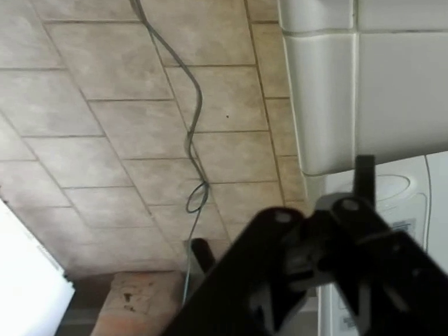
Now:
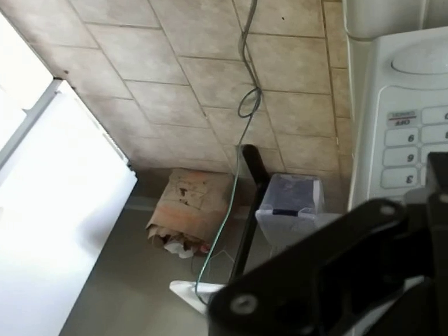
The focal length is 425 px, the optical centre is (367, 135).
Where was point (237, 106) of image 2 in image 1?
[185, 201]
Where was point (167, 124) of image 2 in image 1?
[109, 227]
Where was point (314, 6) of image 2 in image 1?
[257, 104]
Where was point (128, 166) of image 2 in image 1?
[65, 277]
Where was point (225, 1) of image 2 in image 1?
[170, 106]
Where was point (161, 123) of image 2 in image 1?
[102, 227]
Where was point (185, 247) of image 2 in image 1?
out of view
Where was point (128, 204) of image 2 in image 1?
[66, 320]
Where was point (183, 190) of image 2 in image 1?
[127, 296]
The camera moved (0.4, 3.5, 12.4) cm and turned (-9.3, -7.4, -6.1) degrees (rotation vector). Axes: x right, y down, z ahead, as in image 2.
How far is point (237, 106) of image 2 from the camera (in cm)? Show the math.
Match in image 1: (185, 201)
Lens distortion: small
With the camera's turn undone = (185, 201) rotated by (9.3, 7.4, 6.1) degrees = (246, 114)
Disparity in x = 246 - 237 = 9 px, too small to triangulate
Depth ≈ 194.8 cm
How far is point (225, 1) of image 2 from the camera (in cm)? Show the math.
Match in image 1: (170, 106)
Lens distortion: small
With the camera's turn undone = (170, 106) rotated by (9.3, 7.4, 6.1) degrees = (236, 21)
Disparity in y = 21 - 1 = 20 px
Pixels from centre = 21 - 135 = -114 px
Depth = (focal length × move down - pixels from centre × move ahead) / disparity = (425 × 3.5 - (-114) × 12.4) / 20 = (1487.5 - (-1413.6)) / 20 = 2901.1 / 20 = 145.1 cm
